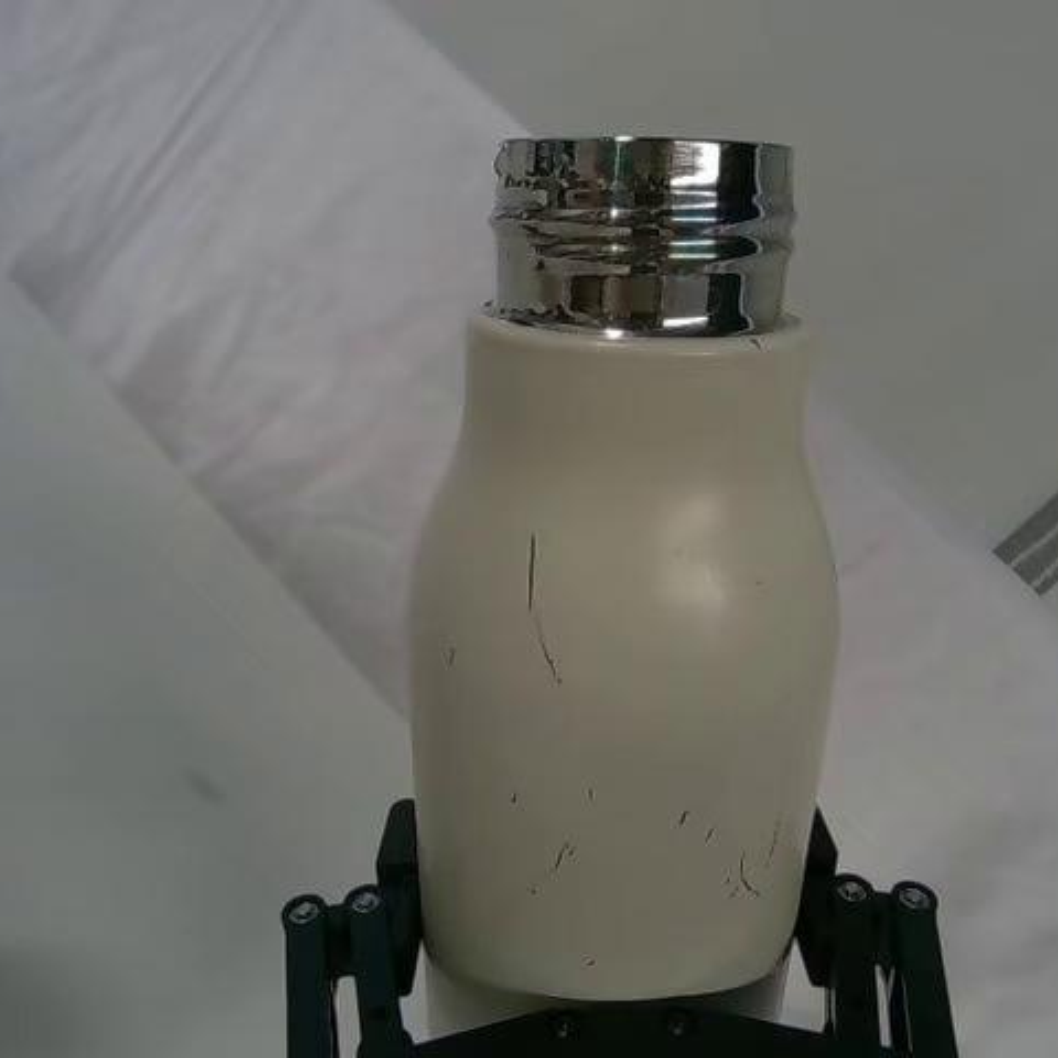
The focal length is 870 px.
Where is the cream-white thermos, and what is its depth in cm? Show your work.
Location: (620, 728)
Edges: (624, 137), (624, 999)
Size in pixels = 999 − 137 = 862 px
Actual size ≈ 11.9 cm
Depth = focal length × actual size ÷ size in pixels = 870 × 11.9 ÷ 862 = 12.0 cm
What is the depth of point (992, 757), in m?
0.494
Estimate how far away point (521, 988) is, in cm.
13.3
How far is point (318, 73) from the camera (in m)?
0.593
